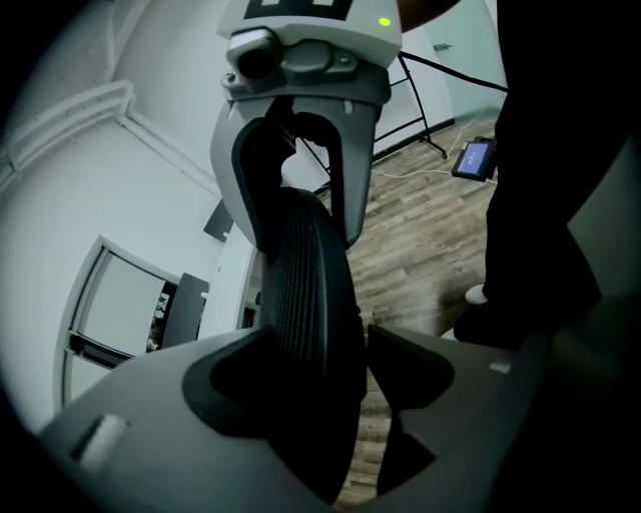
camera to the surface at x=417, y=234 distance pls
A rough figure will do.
42in
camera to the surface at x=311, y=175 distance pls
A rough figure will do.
76in
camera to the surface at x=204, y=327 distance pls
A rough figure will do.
35in
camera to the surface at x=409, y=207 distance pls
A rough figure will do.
47in
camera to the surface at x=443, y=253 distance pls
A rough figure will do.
35in
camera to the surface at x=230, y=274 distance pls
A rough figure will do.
38in
